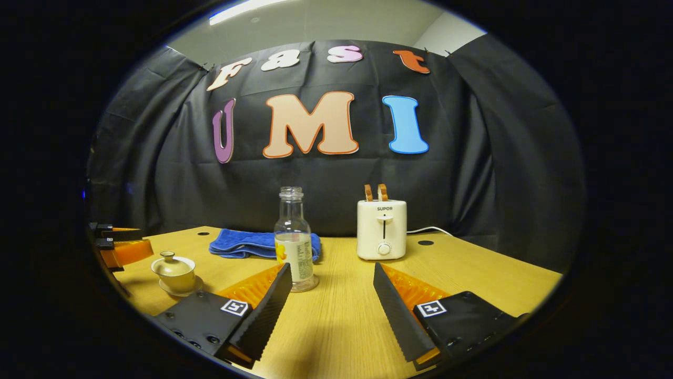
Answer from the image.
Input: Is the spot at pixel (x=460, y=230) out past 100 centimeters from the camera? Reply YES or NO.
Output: NO
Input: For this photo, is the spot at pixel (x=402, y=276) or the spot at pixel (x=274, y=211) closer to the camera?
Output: The spot at pixel (x=402, y=276)
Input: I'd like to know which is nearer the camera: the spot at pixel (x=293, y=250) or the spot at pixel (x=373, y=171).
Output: The spot at pixel (x=293, y=250)
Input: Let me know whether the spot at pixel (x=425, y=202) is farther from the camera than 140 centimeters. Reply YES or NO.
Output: NO
